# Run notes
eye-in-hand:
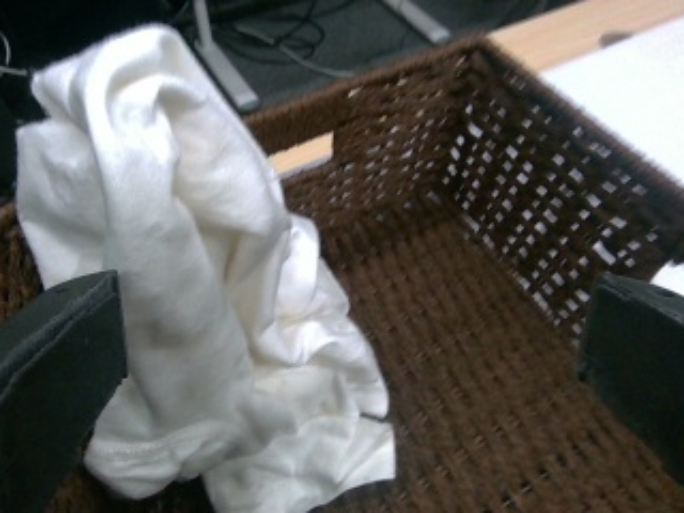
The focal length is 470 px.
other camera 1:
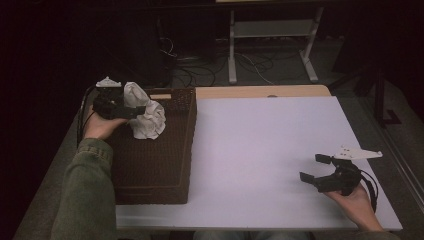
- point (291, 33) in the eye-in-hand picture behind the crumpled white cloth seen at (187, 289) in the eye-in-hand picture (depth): 155 cm
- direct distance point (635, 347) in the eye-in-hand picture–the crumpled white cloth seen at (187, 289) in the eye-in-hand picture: 10 cm
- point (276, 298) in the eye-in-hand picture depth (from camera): 18 cm
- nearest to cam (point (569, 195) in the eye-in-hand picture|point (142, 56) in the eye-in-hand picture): point (142, 56) in the eye-in-hand picture
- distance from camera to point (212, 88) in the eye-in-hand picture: 11 cm
